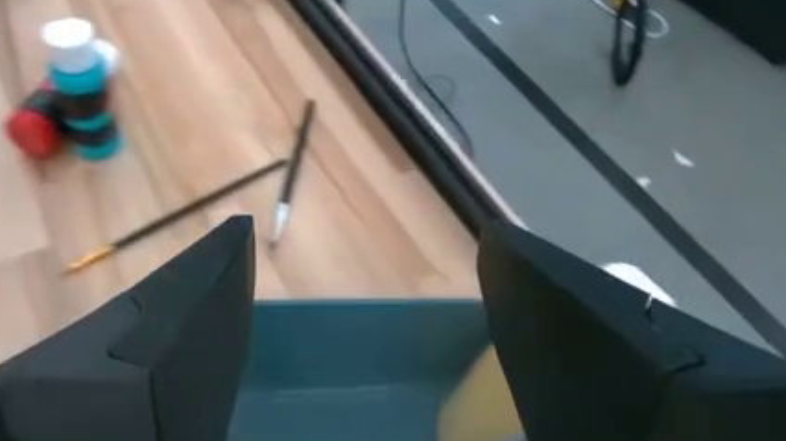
would 27 cm of forward travel leave the gripper short of the bin seen at (345,351)
Answer yes or no.

no

To aim at the bin seen at (345,351), must I shift up or down in what my camera sees?

down

